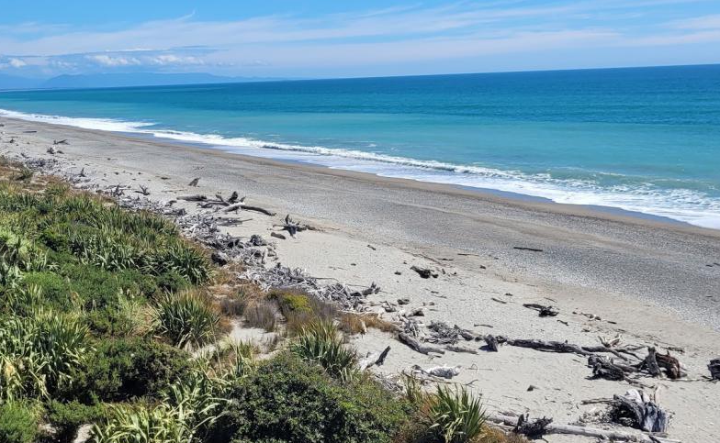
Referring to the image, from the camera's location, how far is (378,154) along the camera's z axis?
41.4 meters

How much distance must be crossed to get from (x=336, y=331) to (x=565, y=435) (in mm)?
4007

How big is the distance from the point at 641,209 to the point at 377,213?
32.3 feet

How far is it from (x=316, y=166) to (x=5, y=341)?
92.4 feet

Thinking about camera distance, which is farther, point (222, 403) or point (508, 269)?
point (508, 269)

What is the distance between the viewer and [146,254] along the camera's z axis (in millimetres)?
12936

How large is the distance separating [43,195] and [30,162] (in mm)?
12595

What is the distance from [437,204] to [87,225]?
1290cm

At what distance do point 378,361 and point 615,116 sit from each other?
6260cm

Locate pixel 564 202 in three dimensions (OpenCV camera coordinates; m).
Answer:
(8.04, -0.79, 25.27)

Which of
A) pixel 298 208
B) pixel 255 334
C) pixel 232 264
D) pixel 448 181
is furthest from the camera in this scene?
pixel 448 181

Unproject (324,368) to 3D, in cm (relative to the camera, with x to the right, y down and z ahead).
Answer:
(-46, 188, 824)

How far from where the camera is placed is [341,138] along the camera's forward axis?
5235cm

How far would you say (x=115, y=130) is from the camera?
61.5 meters

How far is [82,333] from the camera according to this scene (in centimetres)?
851

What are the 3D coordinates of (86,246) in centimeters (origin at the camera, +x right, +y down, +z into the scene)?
(-575, 51, 1320)

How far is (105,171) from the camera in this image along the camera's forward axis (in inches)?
1179

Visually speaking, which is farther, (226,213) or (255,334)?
(226,213)

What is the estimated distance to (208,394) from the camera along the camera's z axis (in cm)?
727

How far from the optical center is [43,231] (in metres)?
14.2

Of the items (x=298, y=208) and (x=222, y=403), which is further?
(x=298, y=208)

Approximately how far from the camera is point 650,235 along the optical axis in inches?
766

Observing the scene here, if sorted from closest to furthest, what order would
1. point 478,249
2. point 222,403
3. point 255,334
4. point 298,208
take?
point 222,403, point 255,334, point 478,249, point 298,208
